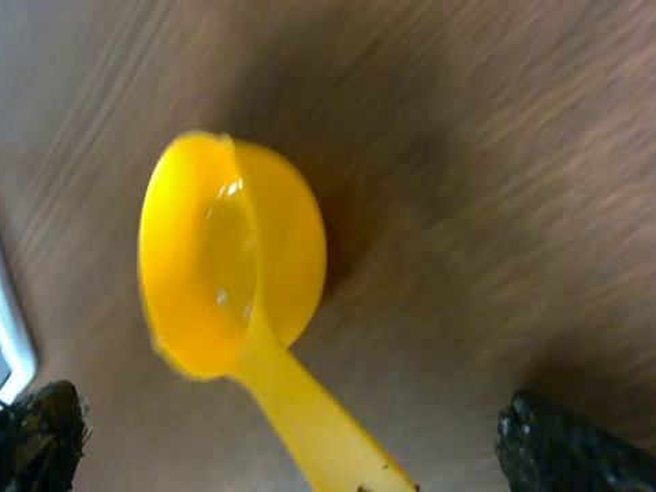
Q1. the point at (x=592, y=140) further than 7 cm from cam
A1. Yes.

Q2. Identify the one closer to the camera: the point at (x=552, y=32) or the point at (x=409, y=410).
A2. The point at (x=552, y=32).

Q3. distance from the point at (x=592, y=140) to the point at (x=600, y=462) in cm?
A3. 5.9 cm.

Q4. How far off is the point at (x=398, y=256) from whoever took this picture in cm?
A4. 11.8 cm.

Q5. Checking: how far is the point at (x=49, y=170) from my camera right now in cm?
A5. 23.7 cm.

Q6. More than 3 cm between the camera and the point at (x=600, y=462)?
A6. Yes.

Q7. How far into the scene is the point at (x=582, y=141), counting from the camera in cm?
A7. 9.2 cm.

